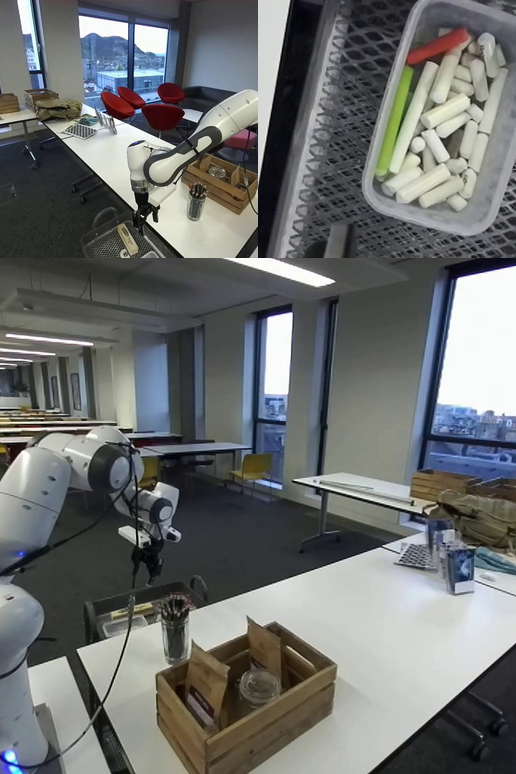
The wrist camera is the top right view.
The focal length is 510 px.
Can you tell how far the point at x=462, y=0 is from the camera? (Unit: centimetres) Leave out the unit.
32.0
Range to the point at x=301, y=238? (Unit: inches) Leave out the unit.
13.9
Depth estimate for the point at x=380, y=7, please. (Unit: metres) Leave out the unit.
0.365
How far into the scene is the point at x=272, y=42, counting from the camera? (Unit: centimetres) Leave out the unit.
27.3
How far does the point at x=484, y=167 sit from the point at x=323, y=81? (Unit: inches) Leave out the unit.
5.0
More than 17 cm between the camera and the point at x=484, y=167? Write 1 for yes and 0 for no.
1
